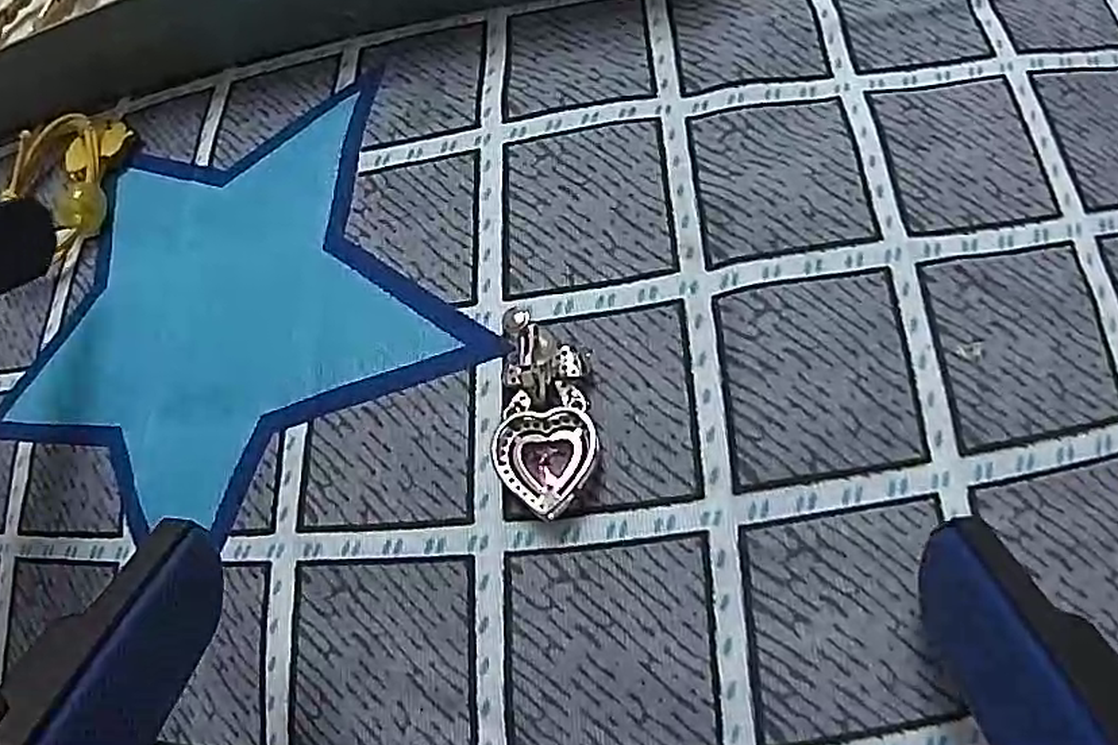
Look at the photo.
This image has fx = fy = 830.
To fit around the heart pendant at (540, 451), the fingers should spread 1.7 cm.
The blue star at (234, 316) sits 17.0 cm from the camera.
